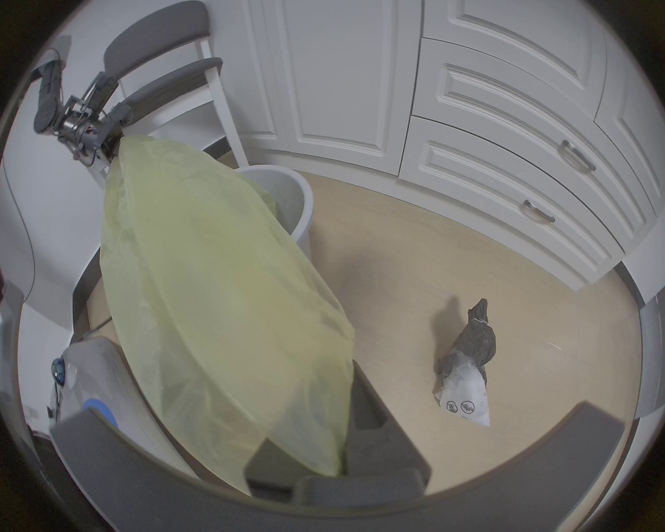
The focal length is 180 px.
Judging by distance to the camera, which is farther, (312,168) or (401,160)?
(312,168)

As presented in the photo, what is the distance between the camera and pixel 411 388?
28.0cm

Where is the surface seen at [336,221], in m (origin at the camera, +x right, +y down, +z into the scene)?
(0.010, -0.128, 0.503)

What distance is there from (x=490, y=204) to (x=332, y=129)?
491 mm

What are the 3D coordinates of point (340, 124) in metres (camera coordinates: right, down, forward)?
(0.021, -0.403, 0.425)

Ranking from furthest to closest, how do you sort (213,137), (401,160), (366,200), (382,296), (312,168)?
(213,137), (312,168), (366,200), (401,160), (382,296)

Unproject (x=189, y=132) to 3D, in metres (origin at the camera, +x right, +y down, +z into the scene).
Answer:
(-0.727, -0.680, 0.619)

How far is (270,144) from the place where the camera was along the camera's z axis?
0.59m

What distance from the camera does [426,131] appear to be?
1.087 ft

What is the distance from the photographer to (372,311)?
14.35 inches

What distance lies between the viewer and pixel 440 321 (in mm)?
341

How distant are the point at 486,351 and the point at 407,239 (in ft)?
1.06

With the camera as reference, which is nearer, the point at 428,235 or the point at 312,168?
the point at 428,235

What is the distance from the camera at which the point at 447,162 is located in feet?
1.18

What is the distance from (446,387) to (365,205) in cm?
50.6

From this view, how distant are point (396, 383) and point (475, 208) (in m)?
0.49

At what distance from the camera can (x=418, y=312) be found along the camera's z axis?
357 millimetres

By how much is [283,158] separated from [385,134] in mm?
422

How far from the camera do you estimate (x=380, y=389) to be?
28.4cm

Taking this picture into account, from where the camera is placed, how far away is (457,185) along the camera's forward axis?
392 millimetres

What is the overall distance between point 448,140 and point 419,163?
0.10 m

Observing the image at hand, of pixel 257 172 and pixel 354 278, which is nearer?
pixel 257 172

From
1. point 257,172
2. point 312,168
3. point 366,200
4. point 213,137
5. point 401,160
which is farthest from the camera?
point 213,137
